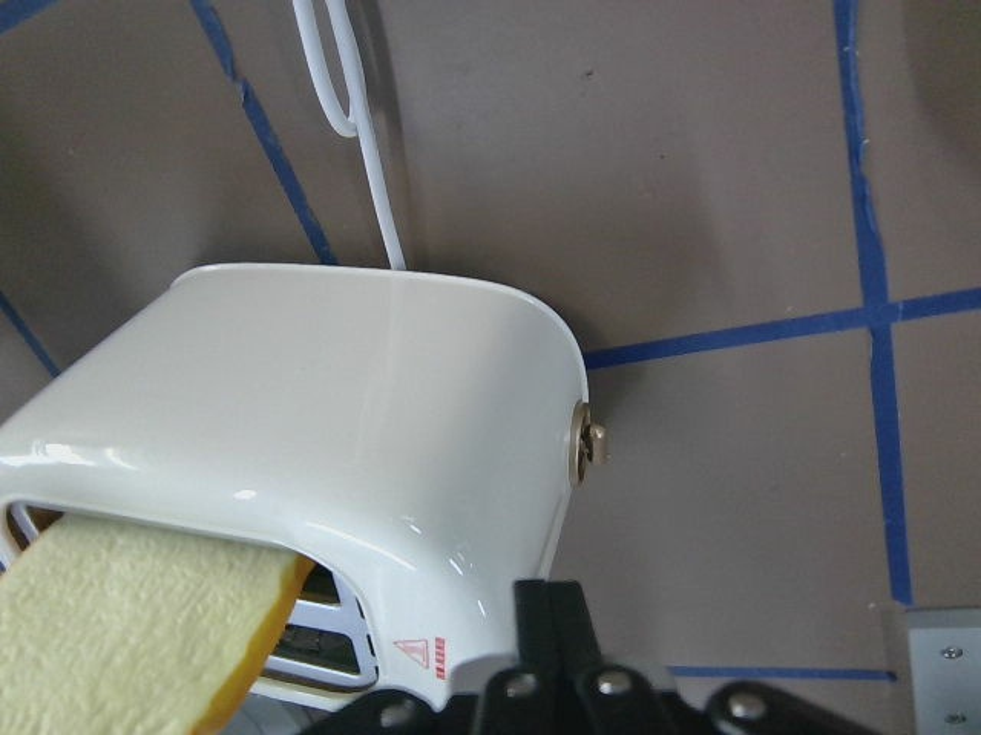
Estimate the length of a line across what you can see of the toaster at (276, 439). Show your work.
Real size: about 21.4 cm
Edges: (89, 353), (548, 566)
Apparent size = sqrt((548 - 89)^2 + (566 - 353)^2) = 506 px
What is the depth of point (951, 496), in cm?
34.1
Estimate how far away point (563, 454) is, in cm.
29.2
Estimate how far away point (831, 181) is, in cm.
27.4
